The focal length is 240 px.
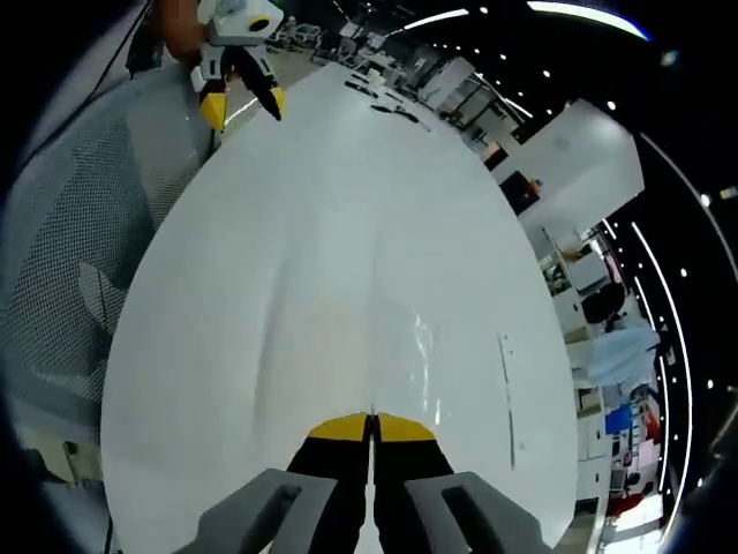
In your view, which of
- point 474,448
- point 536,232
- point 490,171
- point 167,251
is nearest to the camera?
point 167,251

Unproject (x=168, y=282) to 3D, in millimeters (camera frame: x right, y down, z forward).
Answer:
(-191, -14, 173)

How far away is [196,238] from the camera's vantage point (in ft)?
0.674

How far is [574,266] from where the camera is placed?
71.40 inches

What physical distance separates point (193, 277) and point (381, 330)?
21.6 centimetres

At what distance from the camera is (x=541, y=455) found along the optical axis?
37.3 centimetres

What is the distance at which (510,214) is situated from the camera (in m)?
1.014

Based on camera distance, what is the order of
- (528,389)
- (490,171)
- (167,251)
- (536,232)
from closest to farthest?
(167,251) < (528,389) < (536,232) < (490,171)

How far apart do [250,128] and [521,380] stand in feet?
2.399

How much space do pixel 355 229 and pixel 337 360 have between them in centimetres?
19.1

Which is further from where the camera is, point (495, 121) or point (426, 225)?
point (495, 121)

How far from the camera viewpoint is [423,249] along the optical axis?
412mm

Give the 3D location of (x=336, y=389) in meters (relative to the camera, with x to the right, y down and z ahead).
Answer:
(-0.033, 0.091, 0.226)

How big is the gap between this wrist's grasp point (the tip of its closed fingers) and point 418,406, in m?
0.166

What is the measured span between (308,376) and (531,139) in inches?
147.21

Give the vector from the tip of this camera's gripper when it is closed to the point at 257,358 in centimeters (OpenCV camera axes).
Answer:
(-11.2, 0.0, 7.1)

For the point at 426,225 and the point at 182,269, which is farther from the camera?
the point at 426,225

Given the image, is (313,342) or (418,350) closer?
(313,342)

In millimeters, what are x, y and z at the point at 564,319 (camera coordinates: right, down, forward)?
(1825, 211, 1743)

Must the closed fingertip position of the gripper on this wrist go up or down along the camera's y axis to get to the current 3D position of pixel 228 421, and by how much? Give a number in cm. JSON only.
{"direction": "down", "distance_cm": 4.9}

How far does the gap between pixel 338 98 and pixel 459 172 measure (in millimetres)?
525

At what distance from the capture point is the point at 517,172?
2181 mm

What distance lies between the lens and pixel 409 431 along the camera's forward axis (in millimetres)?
87

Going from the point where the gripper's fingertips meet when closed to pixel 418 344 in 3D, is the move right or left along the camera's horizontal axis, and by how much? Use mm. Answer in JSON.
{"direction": "right", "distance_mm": 52}

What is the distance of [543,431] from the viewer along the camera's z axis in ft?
1.356

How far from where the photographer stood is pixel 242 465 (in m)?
0.147

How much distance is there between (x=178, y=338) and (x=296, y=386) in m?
0.119
